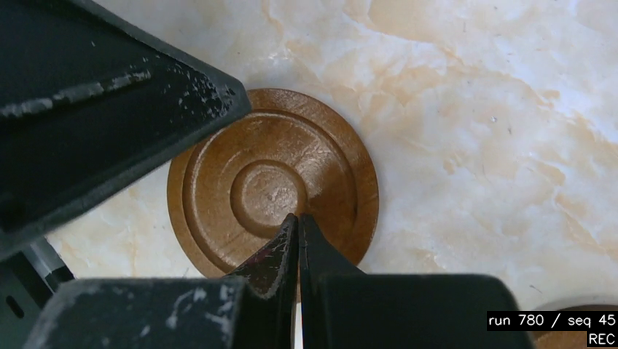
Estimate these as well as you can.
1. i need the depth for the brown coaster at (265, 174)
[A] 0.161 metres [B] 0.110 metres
A
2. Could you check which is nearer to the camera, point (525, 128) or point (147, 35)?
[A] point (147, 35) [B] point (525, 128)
A
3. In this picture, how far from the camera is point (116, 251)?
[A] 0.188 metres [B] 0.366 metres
A
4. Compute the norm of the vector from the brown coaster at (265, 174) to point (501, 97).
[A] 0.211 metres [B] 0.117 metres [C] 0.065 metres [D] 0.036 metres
B
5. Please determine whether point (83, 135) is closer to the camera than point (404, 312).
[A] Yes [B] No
B
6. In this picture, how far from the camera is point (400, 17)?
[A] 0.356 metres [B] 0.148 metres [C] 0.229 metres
B
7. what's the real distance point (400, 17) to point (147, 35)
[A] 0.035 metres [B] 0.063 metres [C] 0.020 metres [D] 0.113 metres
D
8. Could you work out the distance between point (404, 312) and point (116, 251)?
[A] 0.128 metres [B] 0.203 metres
B
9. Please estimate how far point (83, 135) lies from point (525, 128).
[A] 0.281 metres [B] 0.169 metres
B
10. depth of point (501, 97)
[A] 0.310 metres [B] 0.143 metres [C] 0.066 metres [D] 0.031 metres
B
